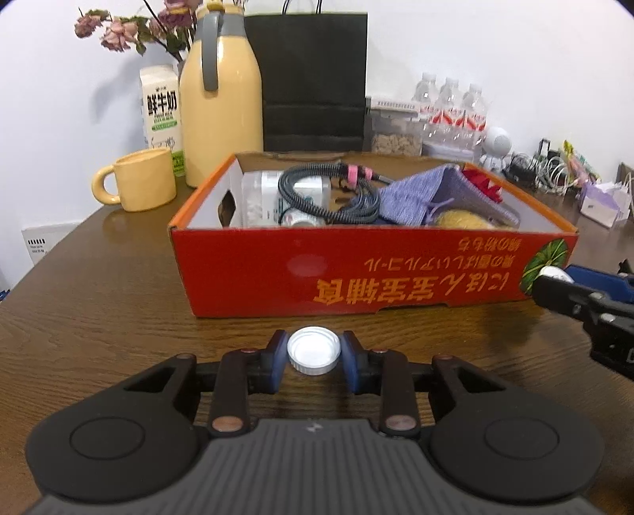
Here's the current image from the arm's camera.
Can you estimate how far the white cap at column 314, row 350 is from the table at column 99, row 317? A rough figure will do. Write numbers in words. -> eighteen centimetres
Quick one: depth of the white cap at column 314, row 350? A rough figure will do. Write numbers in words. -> fourteen centimetres
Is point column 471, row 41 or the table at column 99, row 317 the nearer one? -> the table at column 99, row 317
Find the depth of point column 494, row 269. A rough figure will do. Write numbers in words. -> nineteen centimetres
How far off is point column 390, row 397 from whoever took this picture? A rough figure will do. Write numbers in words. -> seven centimetres
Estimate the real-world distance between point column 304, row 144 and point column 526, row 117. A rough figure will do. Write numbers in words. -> sixty-four centimetres
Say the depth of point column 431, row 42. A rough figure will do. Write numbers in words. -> fifty-one centimetres
